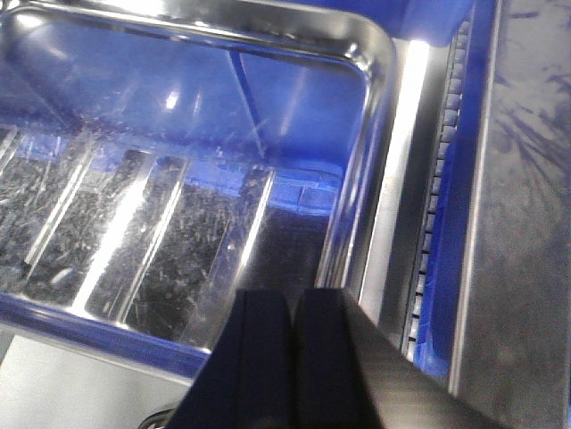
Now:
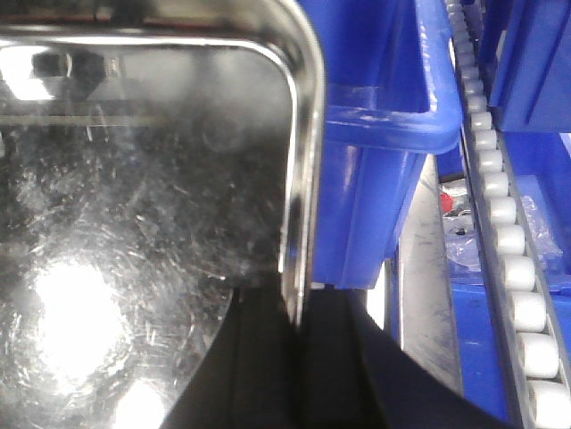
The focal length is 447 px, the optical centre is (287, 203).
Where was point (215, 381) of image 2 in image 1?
on the gripper
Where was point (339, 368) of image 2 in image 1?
on the gripper
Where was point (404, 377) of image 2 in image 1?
on the gripper
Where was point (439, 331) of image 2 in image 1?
[553, 105]
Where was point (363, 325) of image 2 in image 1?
on the gripper
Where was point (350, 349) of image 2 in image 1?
on the gripper
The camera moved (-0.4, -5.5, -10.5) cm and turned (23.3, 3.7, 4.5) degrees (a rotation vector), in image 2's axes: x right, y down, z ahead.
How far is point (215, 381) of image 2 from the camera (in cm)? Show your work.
In image 1: it moves with the camera, so can't triangulate
Depth ≈ 8.6 cm
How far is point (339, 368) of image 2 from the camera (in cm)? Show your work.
In image 1: it moves with the camera, so can't triangulate
Depth ≈ 8.8 cm
